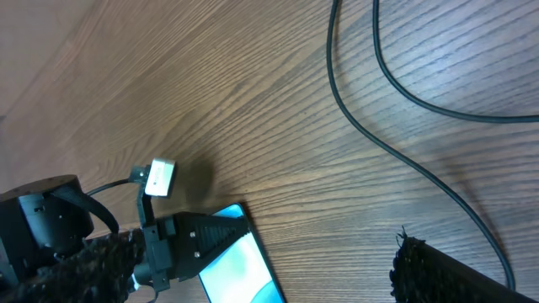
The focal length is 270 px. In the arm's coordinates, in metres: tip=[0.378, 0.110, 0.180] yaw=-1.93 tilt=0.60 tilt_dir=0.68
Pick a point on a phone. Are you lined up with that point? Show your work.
Phone: pixel (238, 280)
Where the gripper would land, going straight down: (369, 164)
Gap right in the image ≈ -0.141 m
Gap up in the image ≈ -0.157 m
Image right, in the arm's axes = (cos(yaw), sin(yaw)) = (cos(-1.93), sin(-1.93)) = (-0.352, -0.936)
Image up, in the arm's axes = (-sin(yaw), cos(yaw)) = (0.936, -0.352)
Move = gap right * image right + gap up * image up = -0.141 * (-0.352, -0.936) + (-0.157) * (0.936, -0.352) = (-0.097, 0.187) m
New position = tip + move = (0.378, 0.110) + (-0.097, 0.187) = (0.281, 0.297) m
Distance to move = sqrt((-0.097)^2 + 0.187^2) = 0.211 m
Lined up (within 0.02 m)? 0.211 >= 0.02, so no
